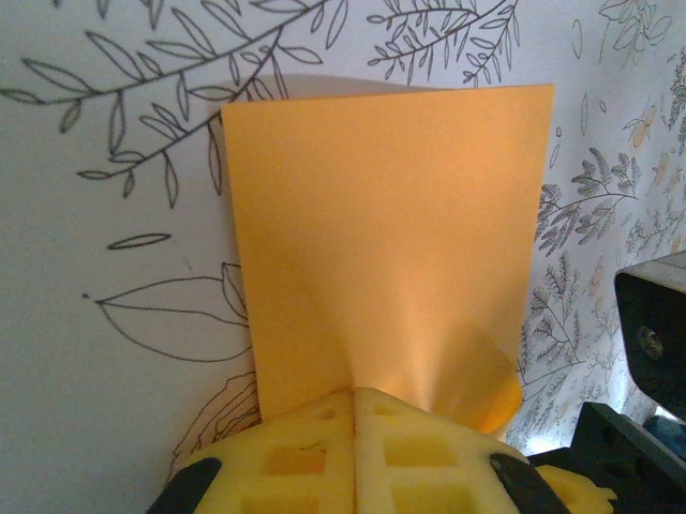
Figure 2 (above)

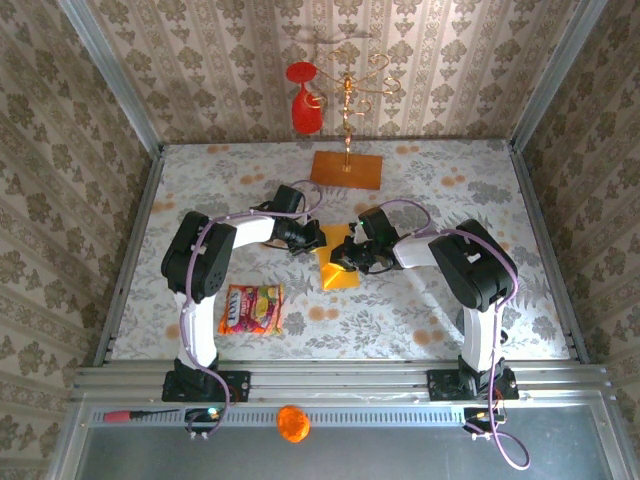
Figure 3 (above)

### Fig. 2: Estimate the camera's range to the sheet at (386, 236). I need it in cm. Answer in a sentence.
The sheet at (386, 236) sits about 8.6 cm away.

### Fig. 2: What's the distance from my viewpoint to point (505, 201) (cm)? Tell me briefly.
Maybe 11.2 cm.

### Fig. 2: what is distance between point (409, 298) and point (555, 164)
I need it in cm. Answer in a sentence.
It's about 7.0 cm.

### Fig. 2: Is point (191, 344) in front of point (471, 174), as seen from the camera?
Yes

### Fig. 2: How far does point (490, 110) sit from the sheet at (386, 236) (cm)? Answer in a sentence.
My estimate is 4.1 cm.

